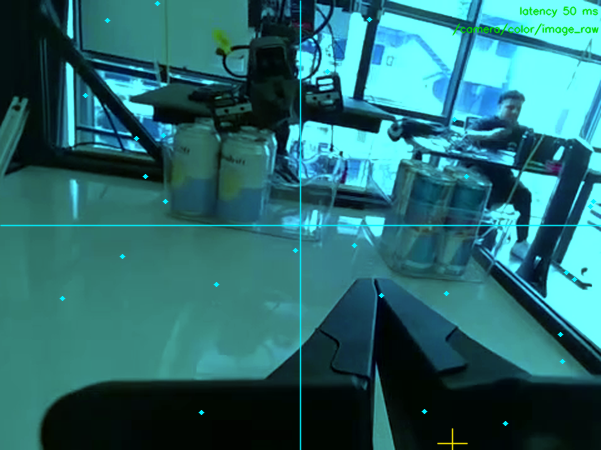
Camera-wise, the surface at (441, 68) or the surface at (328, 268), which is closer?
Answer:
The surface at (328, 268).
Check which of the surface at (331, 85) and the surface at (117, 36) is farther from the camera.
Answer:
The surface at (117, 36).
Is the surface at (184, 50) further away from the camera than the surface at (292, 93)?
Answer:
Yes.
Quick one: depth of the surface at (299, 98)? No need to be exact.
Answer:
23 inches.
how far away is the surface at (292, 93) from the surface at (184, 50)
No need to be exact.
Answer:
82 inches.
